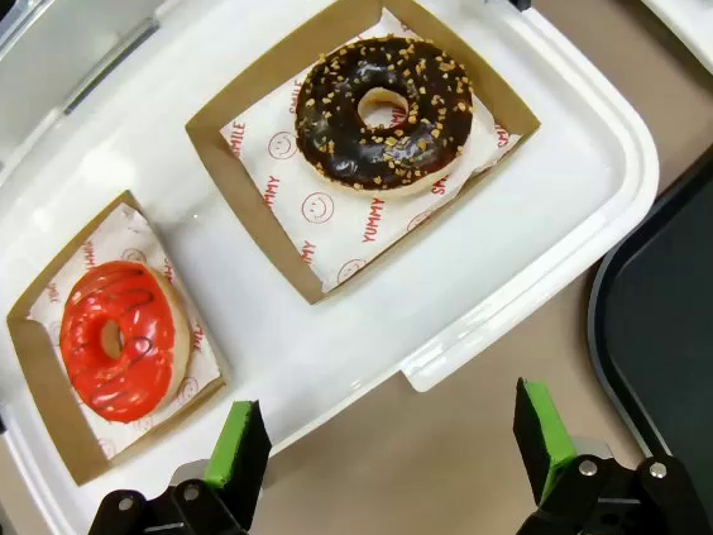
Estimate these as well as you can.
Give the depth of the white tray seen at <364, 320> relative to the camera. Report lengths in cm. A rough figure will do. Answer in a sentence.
The white tray seen at <364, 320> appears at a camera distance of 24 centimeters.

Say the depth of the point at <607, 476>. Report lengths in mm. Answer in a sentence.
The distance between the lens and the point at <607, 476> is 86 millimeters.

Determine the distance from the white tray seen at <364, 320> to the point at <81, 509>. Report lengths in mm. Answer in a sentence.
The 3D distance between the white tray seen at <364, 320> and the point at <81, 509> comes to 245 millimeters.

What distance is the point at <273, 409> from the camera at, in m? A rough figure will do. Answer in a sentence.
In camera coordinates, the point at <273, 409> has a depth of 0.24 meters.

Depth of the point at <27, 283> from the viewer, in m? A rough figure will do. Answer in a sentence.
The point at <27, 283> has a depth from the camera of 0.29 meters.

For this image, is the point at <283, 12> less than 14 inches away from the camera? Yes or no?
yes

